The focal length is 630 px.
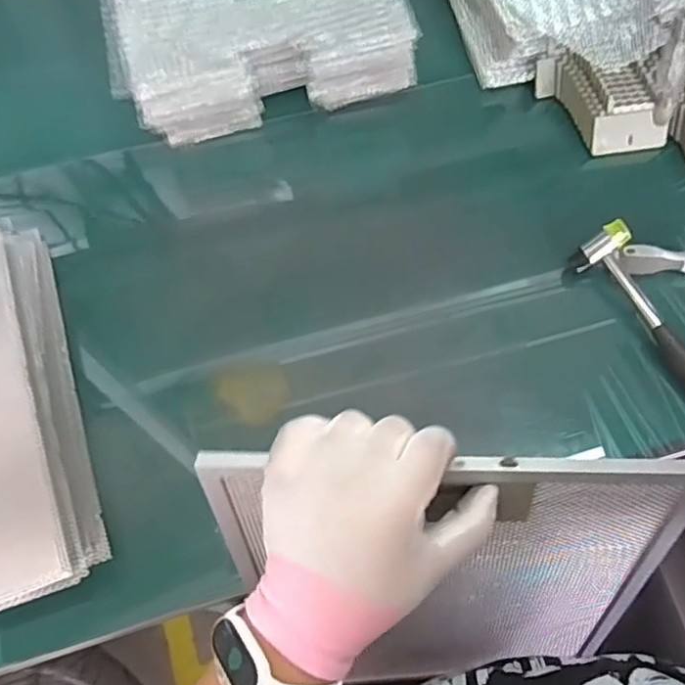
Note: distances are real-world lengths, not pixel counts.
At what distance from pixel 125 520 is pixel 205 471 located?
29.12 inches

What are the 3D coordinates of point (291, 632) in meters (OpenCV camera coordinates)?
(-0.025, 0.144, 0.302)

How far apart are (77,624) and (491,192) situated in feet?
2.649

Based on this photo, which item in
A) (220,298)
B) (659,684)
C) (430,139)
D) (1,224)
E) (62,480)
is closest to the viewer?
(659,684)

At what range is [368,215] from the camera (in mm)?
923

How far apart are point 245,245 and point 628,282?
21.55 inches

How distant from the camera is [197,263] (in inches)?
37.39

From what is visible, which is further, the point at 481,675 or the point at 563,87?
the point at 563,87

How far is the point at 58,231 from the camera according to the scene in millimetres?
1165

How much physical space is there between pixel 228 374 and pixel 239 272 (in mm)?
198

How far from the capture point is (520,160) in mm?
827

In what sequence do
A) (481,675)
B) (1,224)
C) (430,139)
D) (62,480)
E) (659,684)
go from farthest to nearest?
(430,139), (1,224), (62,480), (481,675), (659,684)

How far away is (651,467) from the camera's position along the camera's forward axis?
30.8 cm

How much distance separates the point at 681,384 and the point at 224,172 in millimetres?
626

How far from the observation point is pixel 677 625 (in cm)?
62.9

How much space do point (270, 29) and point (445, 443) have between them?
1.719ft

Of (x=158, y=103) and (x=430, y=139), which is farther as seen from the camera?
(x=430, y=139)

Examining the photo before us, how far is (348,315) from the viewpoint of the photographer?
3.410 feet

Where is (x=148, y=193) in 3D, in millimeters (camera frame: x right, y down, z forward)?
(-306, -233, 1113)

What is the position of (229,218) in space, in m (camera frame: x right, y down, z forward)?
(-0.148, -0.163, 0.923)

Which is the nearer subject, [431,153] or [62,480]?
[62,480]

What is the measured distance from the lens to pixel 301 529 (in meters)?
0.307

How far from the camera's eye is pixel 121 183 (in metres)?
1.069
